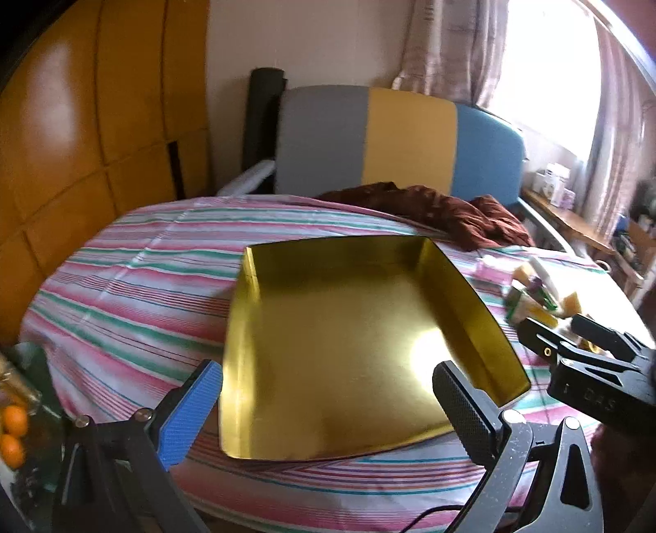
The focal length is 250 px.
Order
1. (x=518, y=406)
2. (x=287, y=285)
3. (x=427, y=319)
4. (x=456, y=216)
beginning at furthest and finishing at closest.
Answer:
(x=456, y=216) → (x=287, y=285) → (x=427, y=319) → (x=518, y=406)

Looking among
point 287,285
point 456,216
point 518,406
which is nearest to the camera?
point 518,406

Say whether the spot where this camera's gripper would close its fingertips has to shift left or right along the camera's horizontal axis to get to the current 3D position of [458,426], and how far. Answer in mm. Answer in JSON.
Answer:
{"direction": "right", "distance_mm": 51}

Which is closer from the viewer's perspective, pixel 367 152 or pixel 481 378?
pixel 481 378

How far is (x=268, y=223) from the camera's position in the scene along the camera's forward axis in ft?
1.63

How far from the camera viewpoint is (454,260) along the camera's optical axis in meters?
0.42

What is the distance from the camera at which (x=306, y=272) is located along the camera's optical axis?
1.226 feet

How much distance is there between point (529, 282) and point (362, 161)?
80.5cm

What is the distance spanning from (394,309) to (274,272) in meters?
0.18

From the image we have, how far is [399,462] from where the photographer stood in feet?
0.57

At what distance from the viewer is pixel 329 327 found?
297 millimetres

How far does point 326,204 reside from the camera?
0.56 m

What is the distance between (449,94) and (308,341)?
126.3 centimetres

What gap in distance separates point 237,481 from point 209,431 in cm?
5.6

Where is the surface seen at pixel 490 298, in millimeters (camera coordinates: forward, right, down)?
(345, 264, 19)

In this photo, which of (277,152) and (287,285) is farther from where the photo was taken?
(277,152)

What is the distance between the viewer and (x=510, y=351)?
205 millimetres

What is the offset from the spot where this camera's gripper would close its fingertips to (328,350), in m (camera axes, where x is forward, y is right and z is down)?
(0.142, 0.002, 0.035)

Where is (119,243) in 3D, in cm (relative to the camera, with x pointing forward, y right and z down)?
(45.0, -50.0, -10.5)

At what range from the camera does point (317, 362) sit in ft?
0.85

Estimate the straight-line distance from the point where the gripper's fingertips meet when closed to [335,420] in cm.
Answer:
12.1

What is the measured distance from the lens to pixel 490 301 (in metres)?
0.34

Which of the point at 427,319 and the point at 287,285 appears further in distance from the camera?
the point at 287,285

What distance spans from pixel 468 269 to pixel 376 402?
0.30 m

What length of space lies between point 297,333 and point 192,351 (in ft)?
0.42

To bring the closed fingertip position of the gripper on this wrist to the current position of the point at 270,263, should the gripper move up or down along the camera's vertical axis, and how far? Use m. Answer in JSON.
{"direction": "up", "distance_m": 0.069}

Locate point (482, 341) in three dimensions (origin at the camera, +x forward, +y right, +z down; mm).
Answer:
(255, 187, 65)
